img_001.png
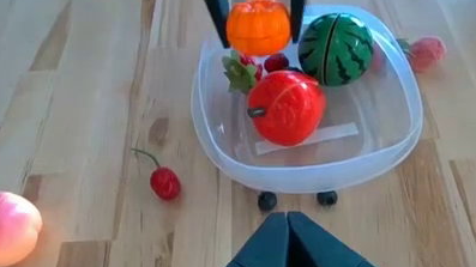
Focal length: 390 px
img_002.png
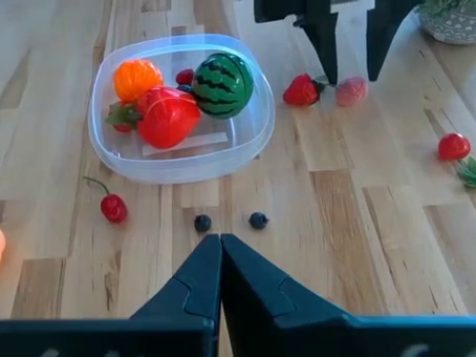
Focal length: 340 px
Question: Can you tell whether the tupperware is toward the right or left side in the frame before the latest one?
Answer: right

